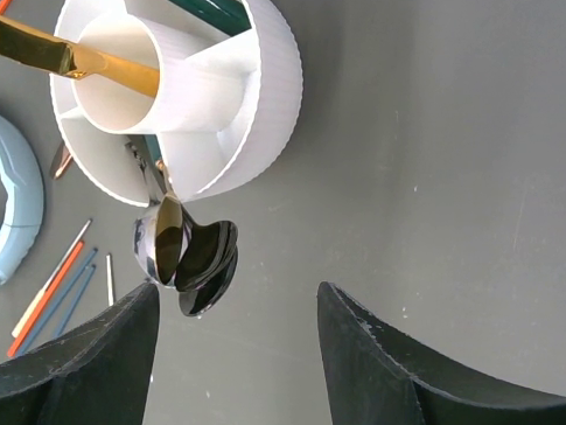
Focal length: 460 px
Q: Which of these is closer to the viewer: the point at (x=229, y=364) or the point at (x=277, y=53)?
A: point at (x=277, y=53)
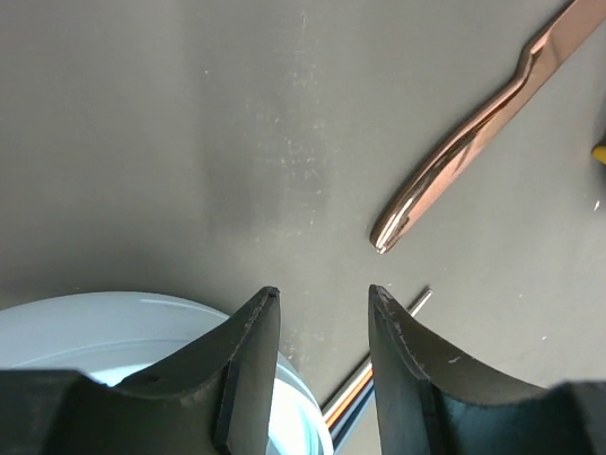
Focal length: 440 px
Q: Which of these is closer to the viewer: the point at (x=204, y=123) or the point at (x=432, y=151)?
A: point at (x=204, y=123)
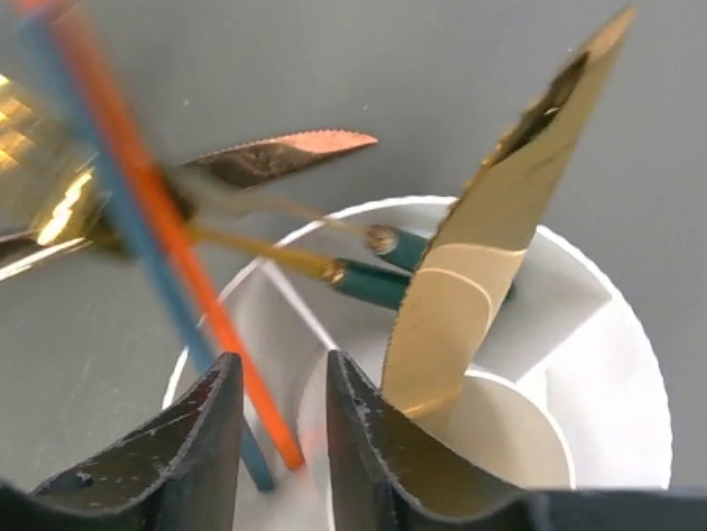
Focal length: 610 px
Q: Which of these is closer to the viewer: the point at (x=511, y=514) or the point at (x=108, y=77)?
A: point at (x=511, y=514)
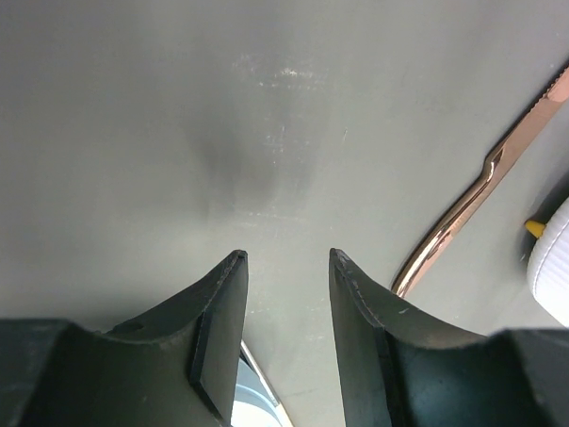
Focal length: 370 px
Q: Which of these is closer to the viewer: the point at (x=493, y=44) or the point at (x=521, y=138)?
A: point at (x=493, y=44)
